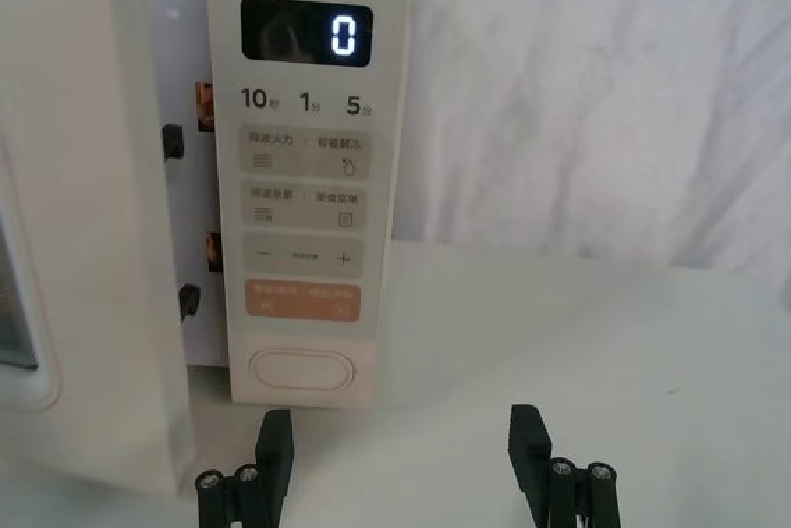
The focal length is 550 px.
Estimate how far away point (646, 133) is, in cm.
57.2
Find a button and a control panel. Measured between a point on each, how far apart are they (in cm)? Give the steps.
Button: at (300, 371), depth ≈ 34.2 cm
Control panel: at (304, 170), depth ≈ 27.7 cm
Difference across the image ≈ 11.7 cm
Depth difference = 34.2 - 27.7 = 6.5 cm
Distance = sqrt(difference across the image^2 + depth difference^2) = sqrt(11.7^2 + 6.5^2) = 13.4 cm
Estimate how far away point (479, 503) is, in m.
0.314
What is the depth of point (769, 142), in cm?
57.0
